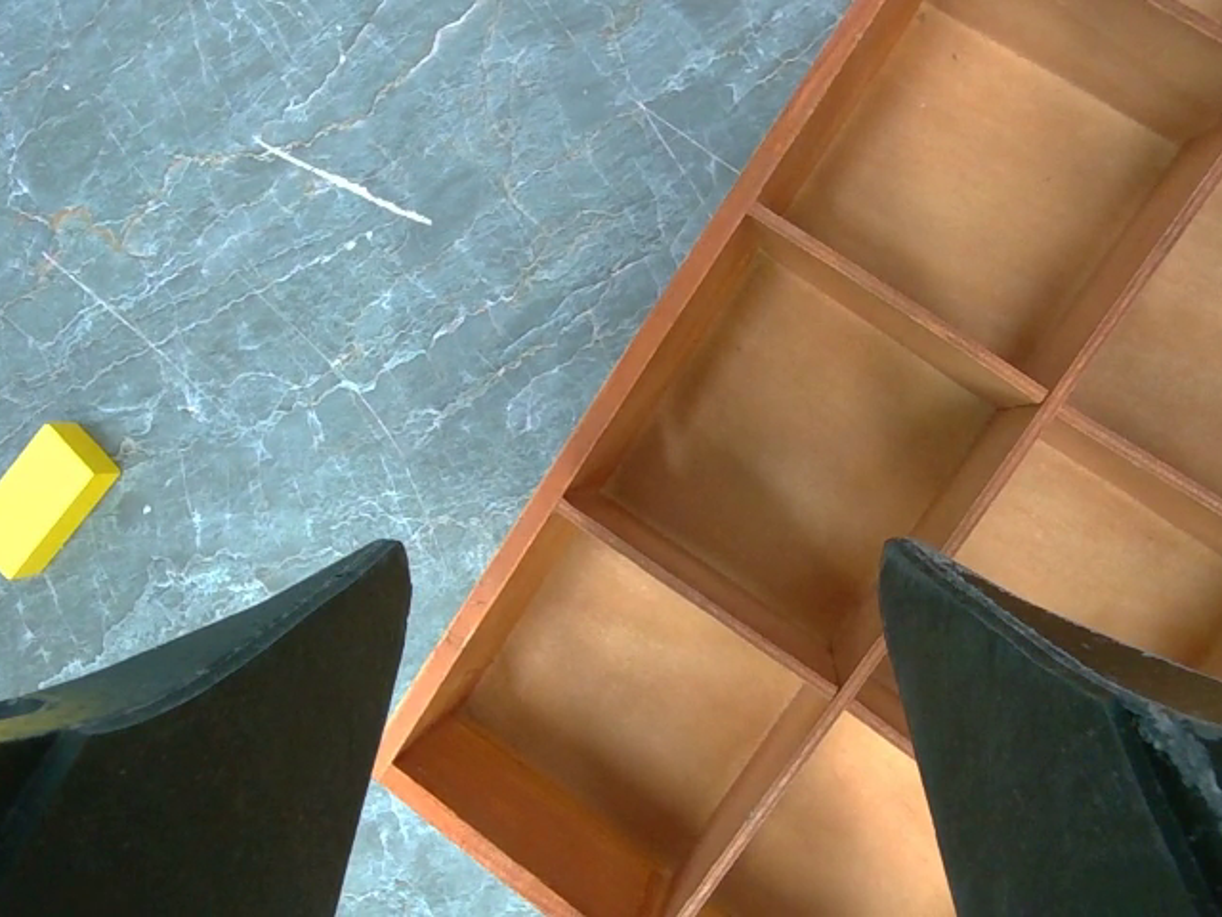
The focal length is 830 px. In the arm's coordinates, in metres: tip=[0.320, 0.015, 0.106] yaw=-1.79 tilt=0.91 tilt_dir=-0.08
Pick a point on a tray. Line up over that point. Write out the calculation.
Tray: pixel (610, 409)
Where the gripper would land: (701, 522)
Gap right in the picture ≈ -0.017 m
Gap up in the picture ≈ 0.030 m
Picture right, in the arm's axes = (cos(yaw), sin(yaw)) = (cos(-1.79), sin(-1.79)) = (-0.217, -0.976)
Picture up, in the arm's axes = (-sin(yaw), cos(yaw)) = (0.976, -0.217)
Move = gap right × picture right + gap up × picture up = -0.017 × (-0.217, -0.976) + 0.030 × (0.976, -0.217) = (0.033, 0.010) m
New position = tip + move = (0.320, 0.015) + (0.033, 0.010) = (0.353, 0.025) m
Distance to move = √(0.033² + 0.010²) = 0.034 m
Lined up to begin with (within 0.02 m)? 0.034 ≥ 0.02, so no
